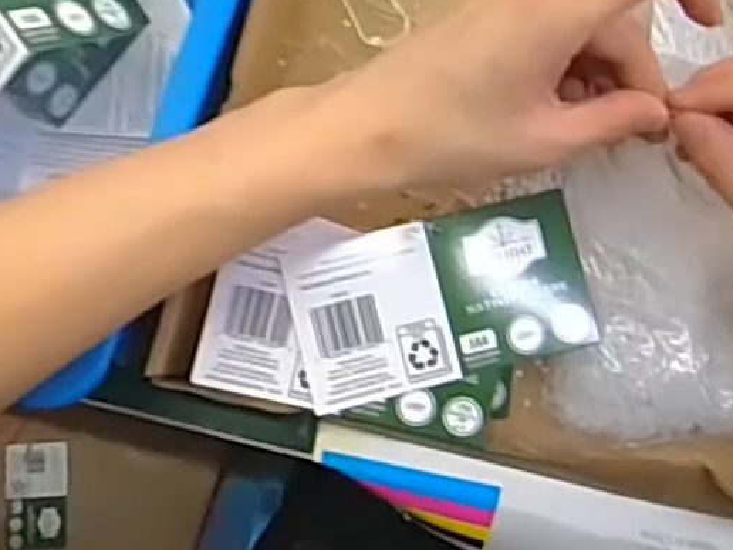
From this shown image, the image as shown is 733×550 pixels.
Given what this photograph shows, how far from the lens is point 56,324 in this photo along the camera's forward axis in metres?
0.325

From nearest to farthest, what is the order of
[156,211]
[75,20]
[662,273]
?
[156,211] < [75,20] < [662,273]

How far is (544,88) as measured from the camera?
1.088 ft

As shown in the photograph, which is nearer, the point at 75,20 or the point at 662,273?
the point at 75,20

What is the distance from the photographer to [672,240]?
42.8 centimetres

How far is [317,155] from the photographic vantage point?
13.13 inches

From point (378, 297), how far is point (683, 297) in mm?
149

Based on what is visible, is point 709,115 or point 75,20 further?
point 75,20

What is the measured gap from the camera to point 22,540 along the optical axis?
46.37 inches

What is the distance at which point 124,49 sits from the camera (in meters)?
0.464

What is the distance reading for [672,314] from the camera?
1.387ft

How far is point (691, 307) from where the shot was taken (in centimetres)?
42.3

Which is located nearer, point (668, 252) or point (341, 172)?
point (341, 172)

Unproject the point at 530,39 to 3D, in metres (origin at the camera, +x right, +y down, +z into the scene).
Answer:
(0.058, -0.082, 0.314)

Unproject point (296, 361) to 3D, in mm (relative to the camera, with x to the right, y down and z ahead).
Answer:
(-28, 37, 396)

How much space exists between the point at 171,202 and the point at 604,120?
0.542ft

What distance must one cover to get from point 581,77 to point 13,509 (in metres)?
1.026

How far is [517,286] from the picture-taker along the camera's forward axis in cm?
39.3

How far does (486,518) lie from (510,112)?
0.218 meters

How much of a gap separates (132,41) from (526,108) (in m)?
0.224

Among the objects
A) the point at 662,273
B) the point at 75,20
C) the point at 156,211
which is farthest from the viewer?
the point at 662,273

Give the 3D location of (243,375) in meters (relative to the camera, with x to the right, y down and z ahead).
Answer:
(-0.050, 0.043, 0.398)

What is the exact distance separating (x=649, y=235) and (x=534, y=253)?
0.073 meters
